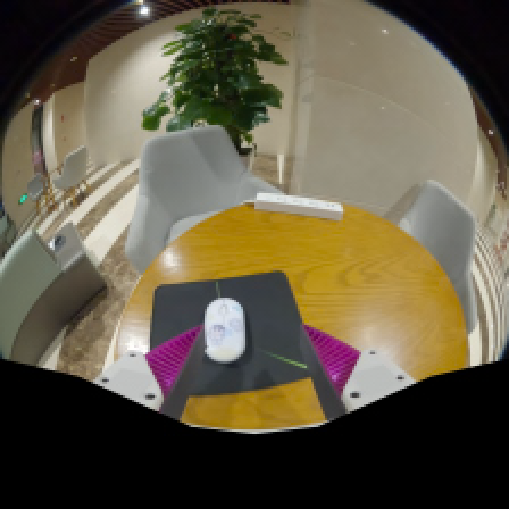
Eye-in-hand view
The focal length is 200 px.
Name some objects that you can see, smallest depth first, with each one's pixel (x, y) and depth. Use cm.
- black mouse pad: [273, 355], 25.7 cm
- white computer mouse: [226, 319], 26.9 cm
- white power strip: [264, 201], 50.1 cm
- gray chair: [192, 176], 93.6 cm

